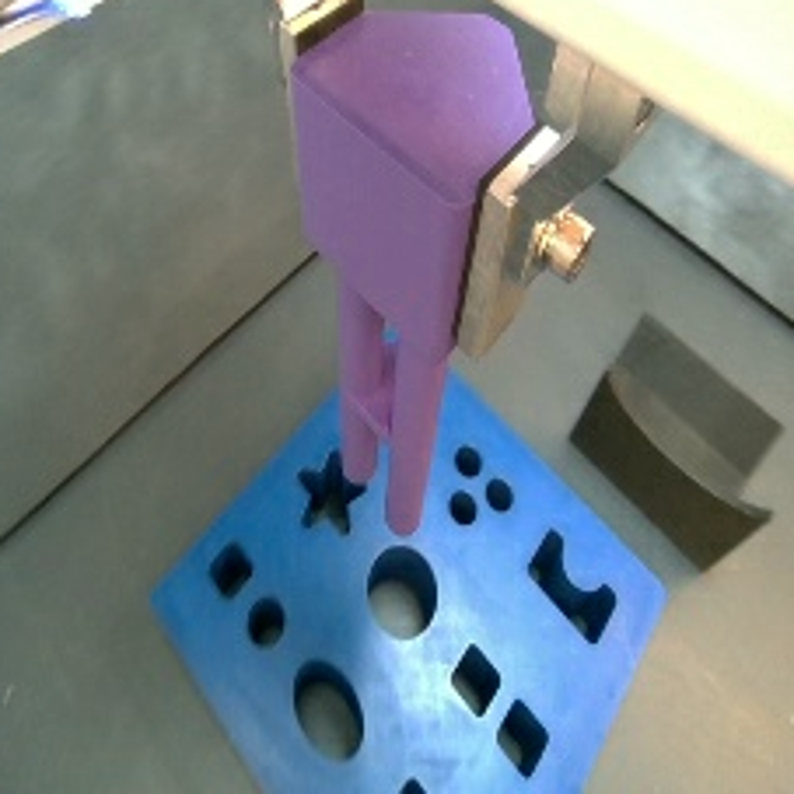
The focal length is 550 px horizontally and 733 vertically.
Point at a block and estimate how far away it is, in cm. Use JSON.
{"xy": [680, 435], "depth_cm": 45.3}
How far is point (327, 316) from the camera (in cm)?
48.9
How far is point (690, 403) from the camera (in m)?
0.457
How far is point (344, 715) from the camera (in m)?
0.345
